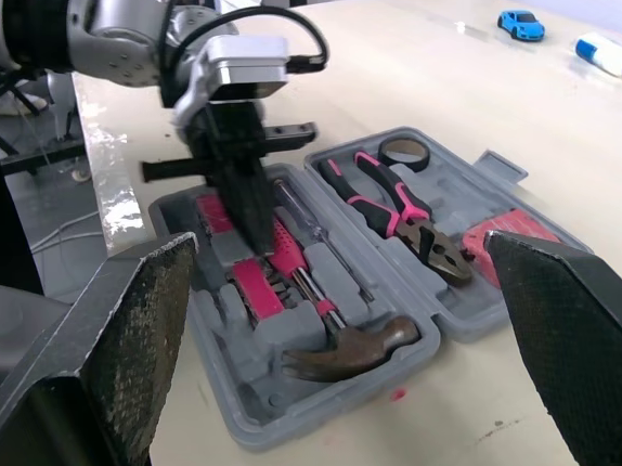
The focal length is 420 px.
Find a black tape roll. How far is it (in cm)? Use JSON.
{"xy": [407, 154], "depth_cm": 36.8}
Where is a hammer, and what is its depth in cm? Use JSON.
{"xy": [349, 348], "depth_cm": 21.9}
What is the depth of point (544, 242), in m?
0.09
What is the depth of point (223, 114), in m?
0.27
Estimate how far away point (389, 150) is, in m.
0.37
